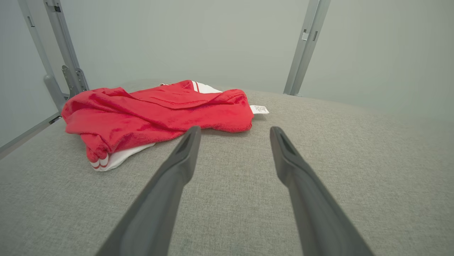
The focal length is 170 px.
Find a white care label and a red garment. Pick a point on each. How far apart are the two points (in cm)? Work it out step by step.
White care label: at (259, 109), depth ≈ 31.4 cm
Red garment: at (120, 120), depth ≈ 23.7 cm
Difference in the image plane ≈ 20.6 cm
Depth difference = 31.4 - 23.7 = 7.7 cm
Total distance = √(difference in the image plane² + depth difference²) = √(20.6² + 7.7²) = 22.0 cm
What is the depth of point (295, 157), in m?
0.081
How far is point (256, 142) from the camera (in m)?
0.268
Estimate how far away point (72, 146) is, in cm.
23.8
